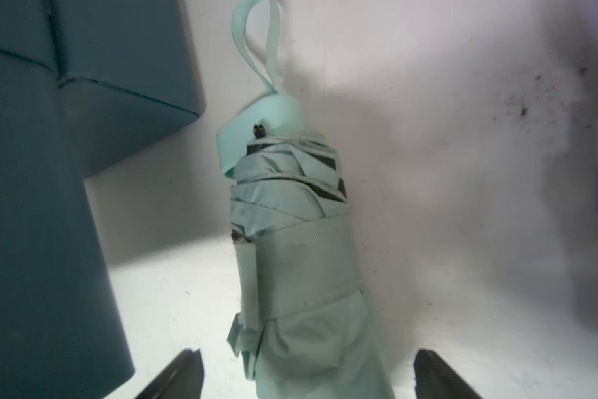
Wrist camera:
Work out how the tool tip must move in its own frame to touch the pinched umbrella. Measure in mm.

0 mm right, 9 mm up, 5 mm forward

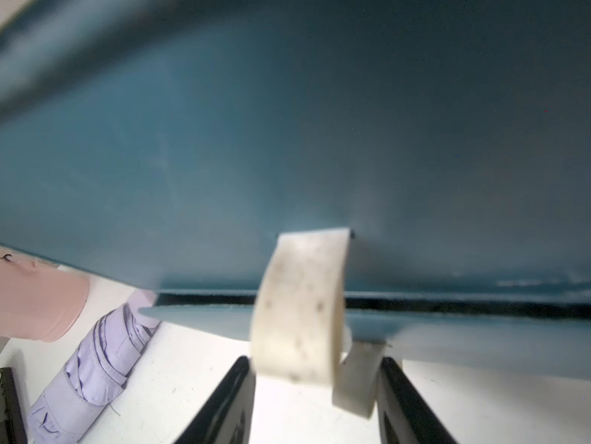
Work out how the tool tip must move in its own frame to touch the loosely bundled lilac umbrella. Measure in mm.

225 mm left, 160 mm down, 101 mm forward

